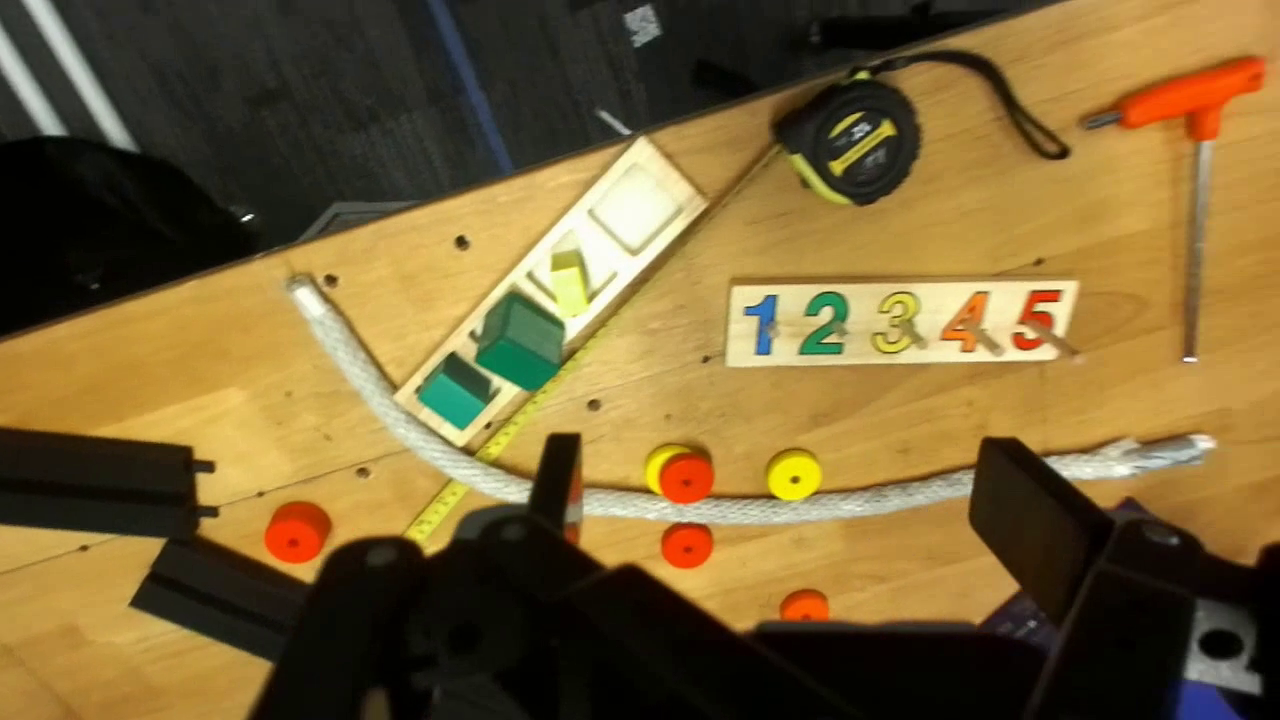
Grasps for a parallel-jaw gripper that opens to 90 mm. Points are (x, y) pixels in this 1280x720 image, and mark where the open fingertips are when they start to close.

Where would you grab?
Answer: [[1128, 490], [1140, 420]]

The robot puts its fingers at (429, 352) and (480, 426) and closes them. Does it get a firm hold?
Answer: Yes

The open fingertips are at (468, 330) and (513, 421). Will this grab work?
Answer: No

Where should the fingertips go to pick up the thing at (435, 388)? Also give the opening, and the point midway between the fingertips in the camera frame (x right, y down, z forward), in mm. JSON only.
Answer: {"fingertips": [[433, 417], [479, 359]], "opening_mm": 50, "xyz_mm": [-115, 15, 449]}

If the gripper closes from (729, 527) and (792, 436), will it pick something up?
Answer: Yes

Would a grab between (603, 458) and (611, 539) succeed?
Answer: No

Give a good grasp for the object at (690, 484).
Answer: [[751, 456], [774, 528]]

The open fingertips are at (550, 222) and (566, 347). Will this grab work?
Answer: No

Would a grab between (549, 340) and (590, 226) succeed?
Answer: No

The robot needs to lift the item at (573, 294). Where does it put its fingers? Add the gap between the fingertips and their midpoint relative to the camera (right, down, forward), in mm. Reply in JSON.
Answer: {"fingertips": [[539, 285], [593, 264]], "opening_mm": 34, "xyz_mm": [-45, -52, 426]}

